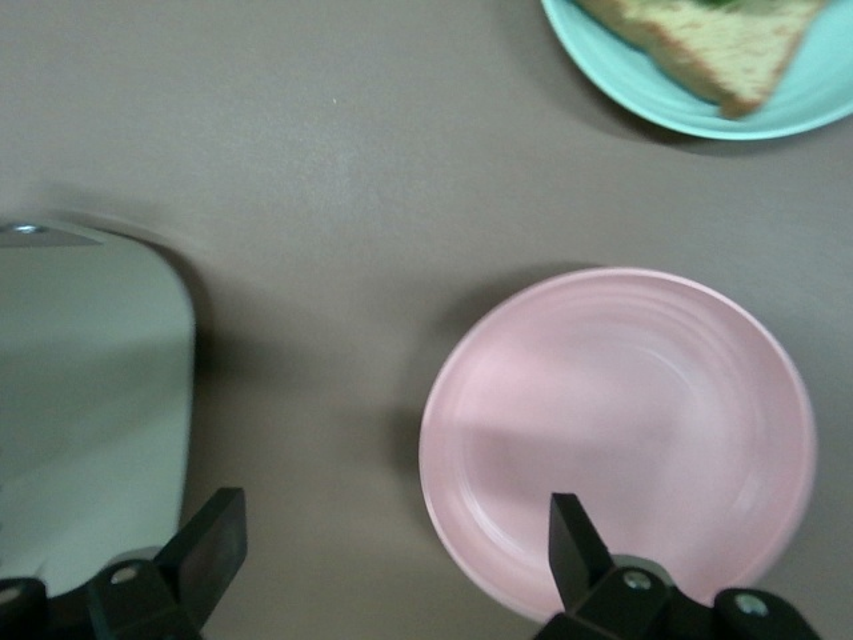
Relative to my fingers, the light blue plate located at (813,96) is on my right.
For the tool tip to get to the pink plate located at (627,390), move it twelve centimetres to the right, two centimetres up and twelve centimetres forward.
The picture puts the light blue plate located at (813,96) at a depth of twenty-four centimetres.
